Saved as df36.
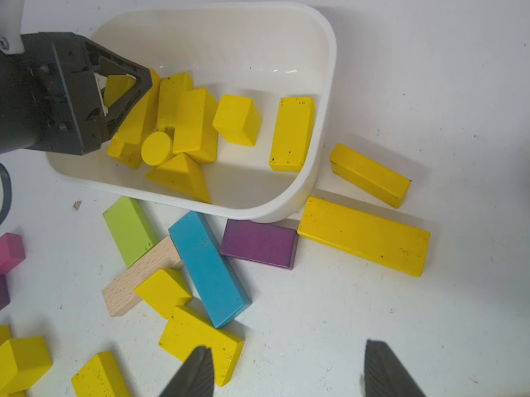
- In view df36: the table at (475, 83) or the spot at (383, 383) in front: The spot at (383, 383)
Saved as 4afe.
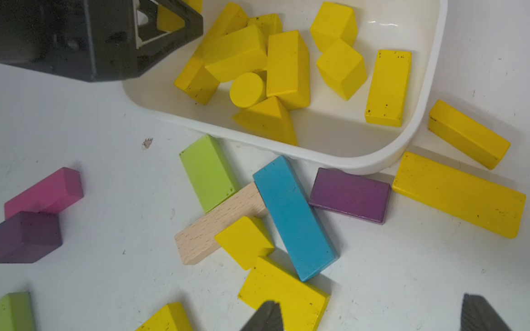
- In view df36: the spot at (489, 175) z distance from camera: 9.2 inches
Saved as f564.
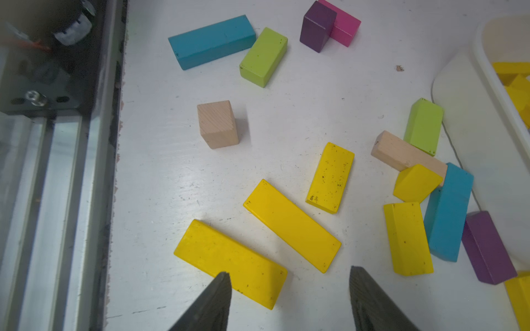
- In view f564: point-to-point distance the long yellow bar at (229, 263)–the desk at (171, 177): 3.7 inches
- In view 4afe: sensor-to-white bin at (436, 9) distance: 7.6 inches
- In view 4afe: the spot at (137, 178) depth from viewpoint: 12.9 inches
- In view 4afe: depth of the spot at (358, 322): 8.6 inches
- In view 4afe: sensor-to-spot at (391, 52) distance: 9.6 inches
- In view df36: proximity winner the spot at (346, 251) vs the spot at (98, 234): The spot at (346, 251)
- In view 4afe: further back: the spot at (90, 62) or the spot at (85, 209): The spot at (85, 209)
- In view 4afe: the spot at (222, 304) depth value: 10.4 inches
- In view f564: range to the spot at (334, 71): 9.1 inches
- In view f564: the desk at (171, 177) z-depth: 7.0 inches
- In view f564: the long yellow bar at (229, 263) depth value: 5.9 inches
